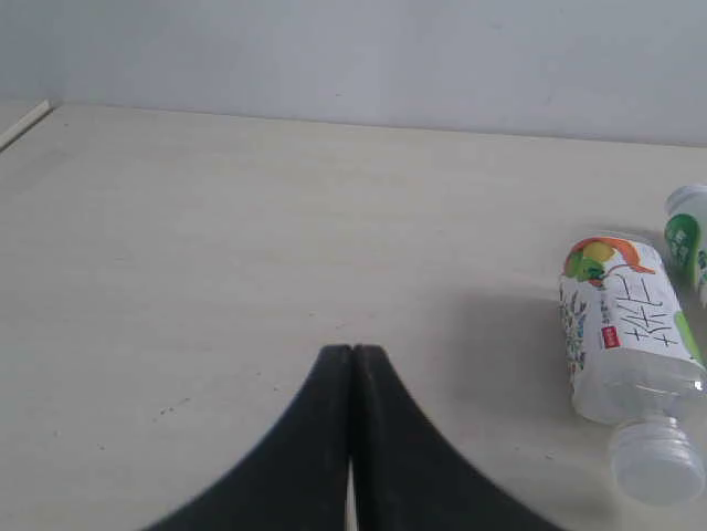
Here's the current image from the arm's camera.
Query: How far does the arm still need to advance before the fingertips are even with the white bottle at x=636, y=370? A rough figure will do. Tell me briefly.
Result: It's 0.14 metres.
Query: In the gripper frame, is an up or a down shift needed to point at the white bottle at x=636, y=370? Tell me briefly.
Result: It's down.
